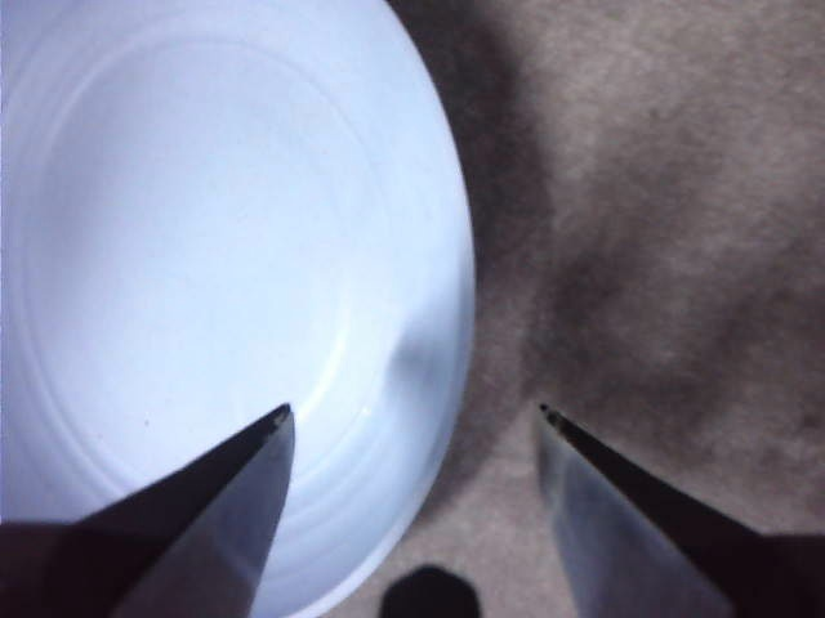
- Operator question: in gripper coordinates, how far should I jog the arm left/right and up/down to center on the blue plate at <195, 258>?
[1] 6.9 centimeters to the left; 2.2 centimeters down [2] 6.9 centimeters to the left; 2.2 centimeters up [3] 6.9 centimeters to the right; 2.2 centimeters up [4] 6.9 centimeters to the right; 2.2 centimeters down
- 2
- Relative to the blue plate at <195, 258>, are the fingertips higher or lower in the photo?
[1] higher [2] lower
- 2
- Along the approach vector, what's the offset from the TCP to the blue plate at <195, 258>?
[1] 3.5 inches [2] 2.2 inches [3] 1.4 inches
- 2
